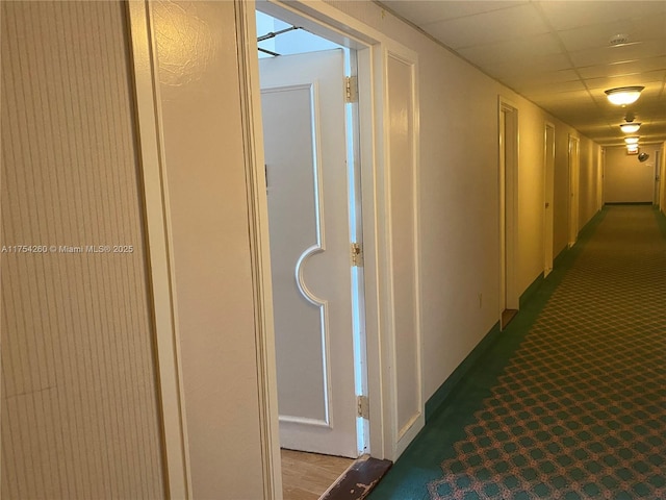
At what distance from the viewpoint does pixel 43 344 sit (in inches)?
42.8

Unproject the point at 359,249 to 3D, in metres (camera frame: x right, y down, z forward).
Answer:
(0.13, 0.00, 2.67)

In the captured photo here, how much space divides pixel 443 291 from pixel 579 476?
4.37ft

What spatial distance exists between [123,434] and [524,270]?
18.2 ft

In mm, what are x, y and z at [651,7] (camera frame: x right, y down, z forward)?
(1603, -1216, 2678)

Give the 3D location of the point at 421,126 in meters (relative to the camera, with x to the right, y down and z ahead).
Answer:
(0.51, -0.71, 3.08)

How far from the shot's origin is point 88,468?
1.19 meters

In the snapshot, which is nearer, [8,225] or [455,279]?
[8,225]

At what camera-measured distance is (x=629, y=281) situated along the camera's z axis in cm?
700

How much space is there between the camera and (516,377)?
3910 mm

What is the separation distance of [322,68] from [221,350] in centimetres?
154

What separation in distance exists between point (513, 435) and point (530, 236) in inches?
145

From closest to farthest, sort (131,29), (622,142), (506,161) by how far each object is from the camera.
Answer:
1. (131,29)
2. (506,161)
3. (622,142)

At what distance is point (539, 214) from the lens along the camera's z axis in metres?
6.75

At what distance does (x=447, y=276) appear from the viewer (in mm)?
3600

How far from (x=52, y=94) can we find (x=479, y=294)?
12.3 ft

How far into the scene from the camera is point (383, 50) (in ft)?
8.27

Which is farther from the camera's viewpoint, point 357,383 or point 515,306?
point 515,306

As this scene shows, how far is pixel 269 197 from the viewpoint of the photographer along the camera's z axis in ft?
9.04

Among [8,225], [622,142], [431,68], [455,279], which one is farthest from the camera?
[622,142]

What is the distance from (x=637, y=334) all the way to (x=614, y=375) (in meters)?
1.13

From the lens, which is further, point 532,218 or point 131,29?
point 532,218

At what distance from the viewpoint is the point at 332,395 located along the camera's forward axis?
9.35 ft
